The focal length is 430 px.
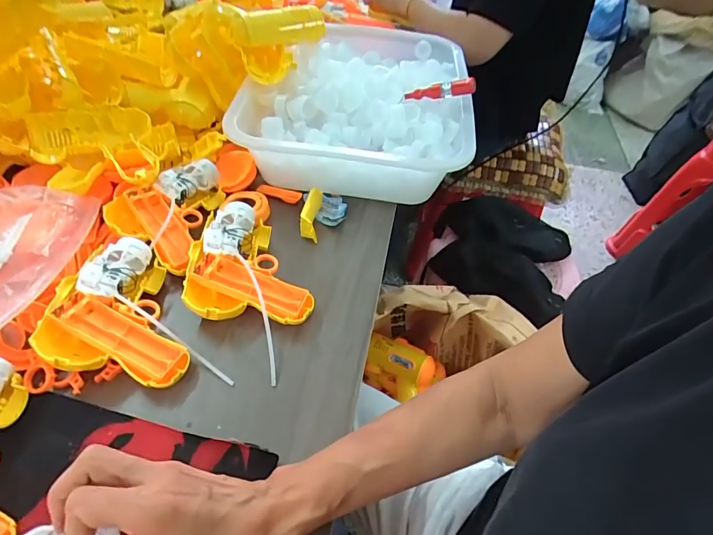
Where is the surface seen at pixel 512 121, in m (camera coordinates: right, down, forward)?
(0.354, -0.331, 0.967)

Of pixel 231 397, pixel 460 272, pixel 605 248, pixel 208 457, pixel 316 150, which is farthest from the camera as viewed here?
pixel 605 248

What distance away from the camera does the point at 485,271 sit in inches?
31.66

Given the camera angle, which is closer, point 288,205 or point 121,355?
point 121,355

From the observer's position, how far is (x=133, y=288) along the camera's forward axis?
0.408 meters

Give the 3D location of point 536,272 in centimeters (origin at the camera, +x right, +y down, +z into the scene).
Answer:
(34.9, 1.0, 82.7)

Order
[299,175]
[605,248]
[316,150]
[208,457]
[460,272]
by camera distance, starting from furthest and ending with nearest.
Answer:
[605,248] > [460,272] > [299,175] > [316,150] > [208,457]

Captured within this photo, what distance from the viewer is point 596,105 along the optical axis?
2.034 metres

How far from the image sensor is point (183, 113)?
55.1 cm

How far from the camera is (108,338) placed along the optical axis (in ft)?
1.212

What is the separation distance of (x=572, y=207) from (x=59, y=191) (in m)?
1.650

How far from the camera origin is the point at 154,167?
1.609 feet

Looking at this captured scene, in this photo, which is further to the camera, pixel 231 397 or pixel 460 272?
pixel 460 272

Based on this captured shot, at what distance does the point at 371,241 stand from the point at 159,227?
23.5 centimetres

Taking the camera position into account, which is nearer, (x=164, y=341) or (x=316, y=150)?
(x=164, y=341)

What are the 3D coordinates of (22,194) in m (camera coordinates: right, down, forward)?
(-0.325, -0.071, 0.414)

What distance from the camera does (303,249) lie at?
49.3cm

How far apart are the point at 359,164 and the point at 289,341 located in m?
0.208

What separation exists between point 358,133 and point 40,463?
0.458m

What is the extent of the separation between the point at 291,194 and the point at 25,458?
0.357 metres

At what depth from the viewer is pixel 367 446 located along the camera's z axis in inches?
12.30

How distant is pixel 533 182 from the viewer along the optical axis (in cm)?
105.7

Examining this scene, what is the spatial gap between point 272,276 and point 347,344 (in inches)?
4.03
